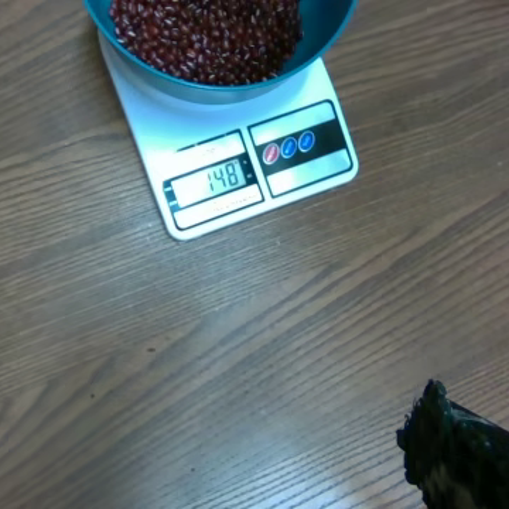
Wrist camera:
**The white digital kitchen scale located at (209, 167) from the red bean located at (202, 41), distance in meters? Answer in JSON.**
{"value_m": 0.084}

